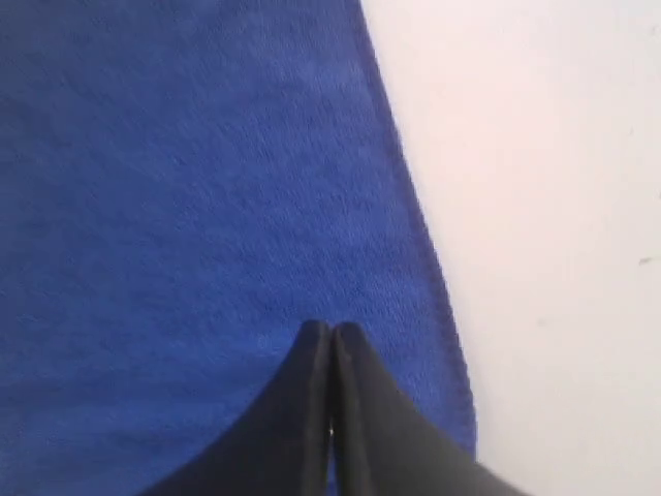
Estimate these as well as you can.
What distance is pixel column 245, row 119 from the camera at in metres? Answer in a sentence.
Pixel column 245, row 119 is at a depth of 0.18 m.
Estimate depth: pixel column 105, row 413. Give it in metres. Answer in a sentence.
The depth of pixel column 105, row 413 is 0.18 m.
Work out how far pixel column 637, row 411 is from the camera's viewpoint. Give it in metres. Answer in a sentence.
In camera coordinates, pixel column 637, row 411 has a depth of 0.18 m.
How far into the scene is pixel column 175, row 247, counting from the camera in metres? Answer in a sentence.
The z-distance from the camera to pixel column 175, row 247 is 0.18 m.
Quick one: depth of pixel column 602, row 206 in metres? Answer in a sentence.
Along the camera's viewing axis, pixel column 602, row 206 is 0.18 m out.
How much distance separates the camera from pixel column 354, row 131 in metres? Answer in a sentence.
The depth of pixel column 354, row 131 is 0.18 m.
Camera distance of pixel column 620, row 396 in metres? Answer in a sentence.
The camera is separated from pixel column 620, row 396 by 0.18 m.
